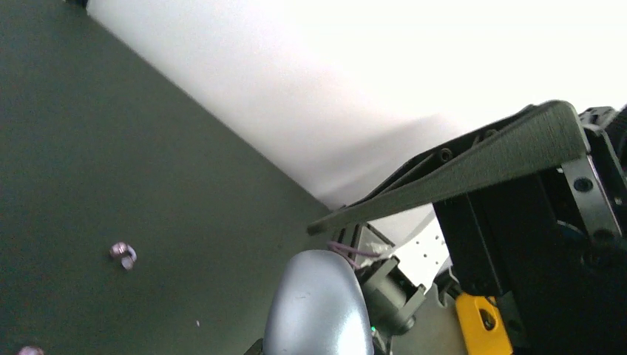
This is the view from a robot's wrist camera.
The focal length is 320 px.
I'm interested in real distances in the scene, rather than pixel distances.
Euclidean the point at (335,103)–the point at (505,14)	12.6 in
range to the point at (251,113)	27.5 in
closest between the point at (109,339) and the point at (138,199)	The point at (109,339)
